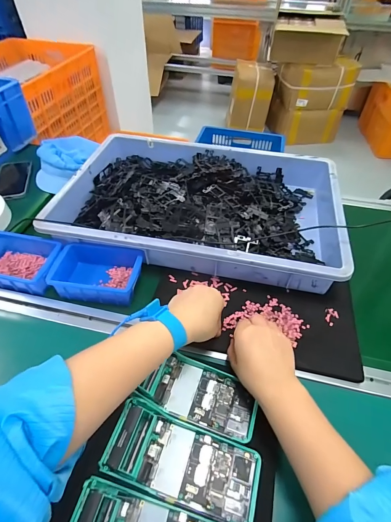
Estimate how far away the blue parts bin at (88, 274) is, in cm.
53.3
